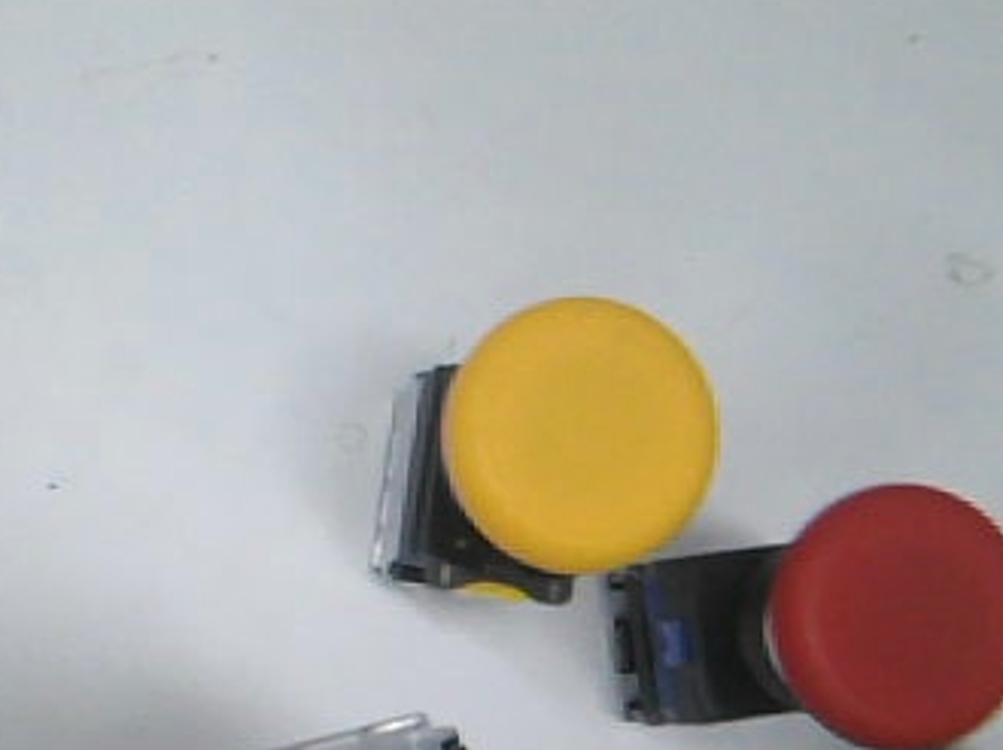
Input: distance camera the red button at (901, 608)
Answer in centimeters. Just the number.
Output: 21.0
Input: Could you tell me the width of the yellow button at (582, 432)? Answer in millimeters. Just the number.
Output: 38
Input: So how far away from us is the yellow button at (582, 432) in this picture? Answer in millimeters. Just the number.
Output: 205
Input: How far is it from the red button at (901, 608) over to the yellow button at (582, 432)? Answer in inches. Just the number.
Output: 2.0
